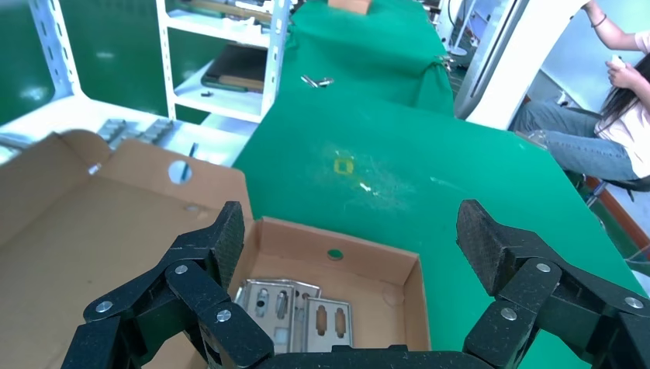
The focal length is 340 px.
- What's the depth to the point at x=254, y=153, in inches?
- Around 20 in.
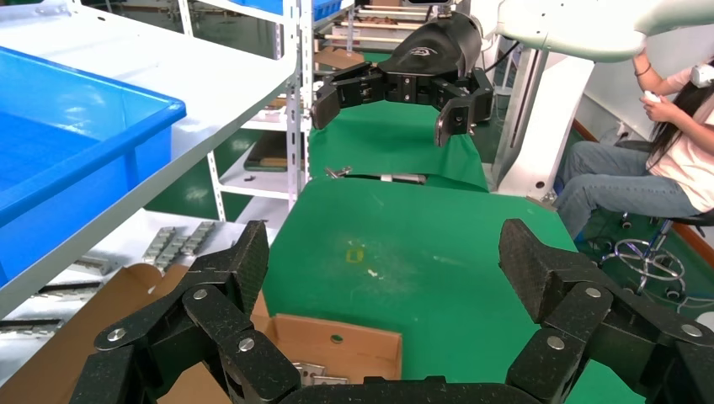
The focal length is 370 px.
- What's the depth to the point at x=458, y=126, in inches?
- Around 11 in.
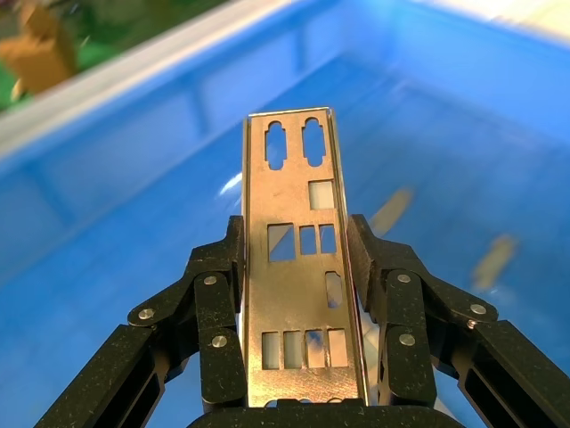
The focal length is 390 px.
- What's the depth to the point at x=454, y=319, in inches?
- Around 4 in.
